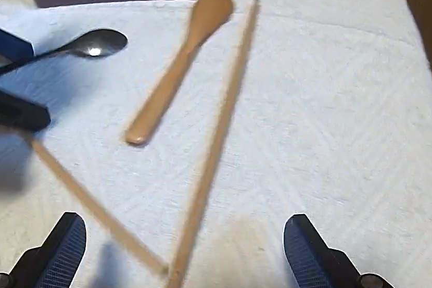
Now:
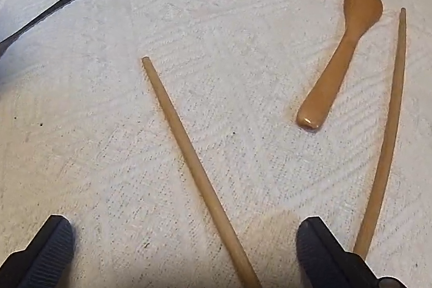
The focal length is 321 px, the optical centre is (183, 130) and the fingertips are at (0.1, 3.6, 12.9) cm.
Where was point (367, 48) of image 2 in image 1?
[208, 53]
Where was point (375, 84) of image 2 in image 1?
[211, 85]
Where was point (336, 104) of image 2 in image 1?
[167, 116]
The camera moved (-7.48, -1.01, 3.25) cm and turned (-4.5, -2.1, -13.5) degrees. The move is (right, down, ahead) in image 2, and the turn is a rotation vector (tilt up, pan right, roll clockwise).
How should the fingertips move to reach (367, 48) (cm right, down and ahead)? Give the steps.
In image 1: (208, 53)
Lens distortion: too large to triangulate
Depth: about 16.7 cm
Right of the camera: about 11.2 cm
Down from the camera: about -4.9 cm
From the fingertips = (right, down, depth) - fingertips = (11.2, -4.9, 16.7) - (0.1, 3.6, 12.9) = (11.1, -8.5, 3.8) cm
If I closed now, would that point be between the fingertips? no
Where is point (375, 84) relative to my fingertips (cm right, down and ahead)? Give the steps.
In image 1: (211, 85)
Lens distortion: too large to triangulate
Depth: about 15.3 cm
Right of the camera: about 10.5 cm
Down from the camera: about -2.5 cm
From the fingertips = (right, down, depth) - fingertips = (10.5, -2.5, 15.3) - (0.1, 3.6, 12.9) = (10.4, -6.1, 2.4) cm
If I closed now, would that point be between the fingertips? no
